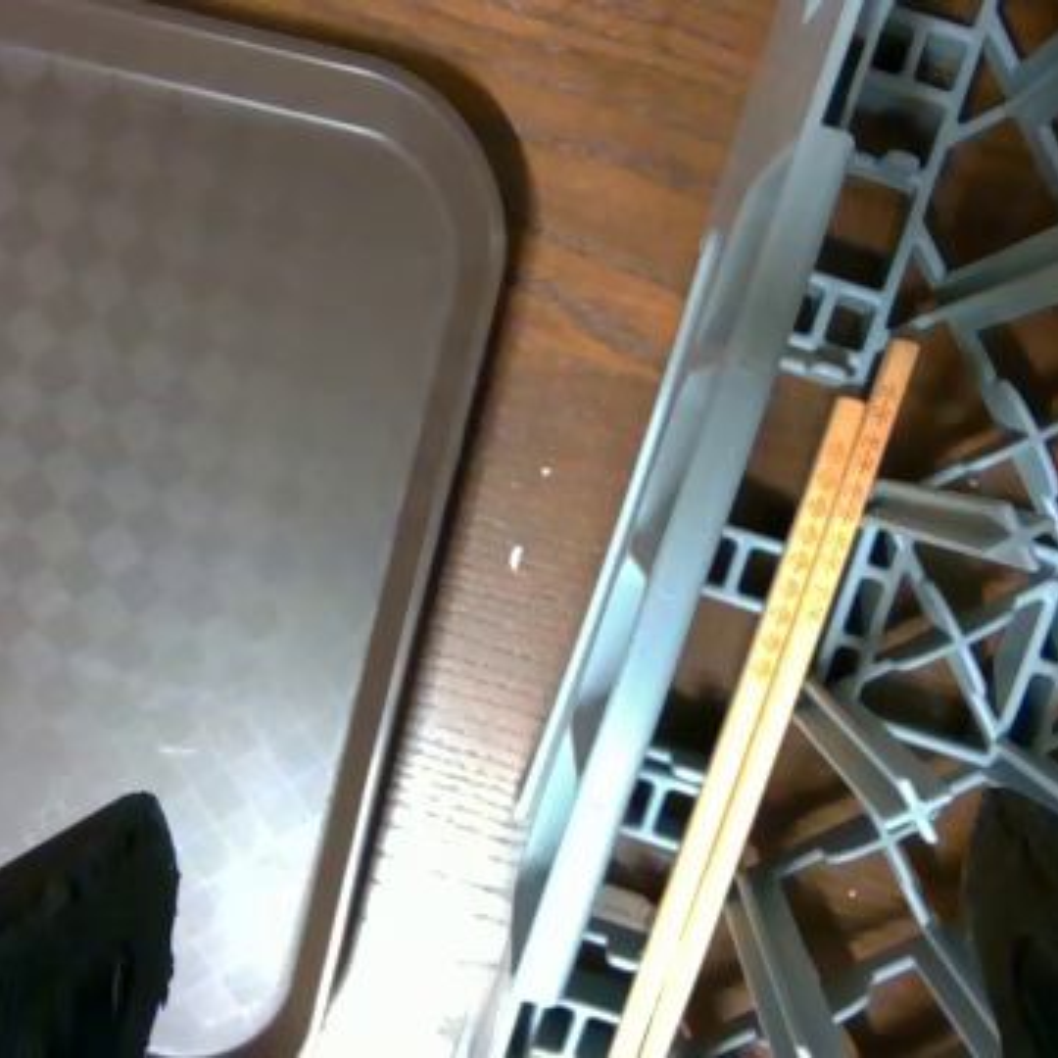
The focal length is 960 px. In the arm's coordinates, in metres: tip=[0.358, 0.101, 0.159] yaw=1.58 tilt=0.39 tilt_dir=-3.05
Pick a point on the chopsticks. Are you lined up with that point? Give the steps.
Chopsticks: pixel (812, 636)
Spot straight below the gripper: (572, 642)
Gap right in the picture ≈ 0.059 m
Gap up in the picture ≈ 0.001 m
Picture right, in the arm's axes = (cos(yaw), sin(yaw)) = (cos(1.58), sin(1.58)) = (-0.009, 1.000)
Picture up, in the arm's axes = (-sin(yaw), cos(yaw)) = (-1.000, -0.009)
Move = gap right × picture right + gap up × picture up = 0.059 × (-0.009, 1.000) + 0.001 × (-1.000, -0.009) = (-0.002, 0.059) m
Target = tip + move = (0.358, 0.101) + (-0.002, 0.059) = (0.356, 0.160) m
Distance to move = √((-0.002)² + 0.059²) = 0.059 m
Lined up (within 0.02 m)? 0.059 ≥ 0.02, so no
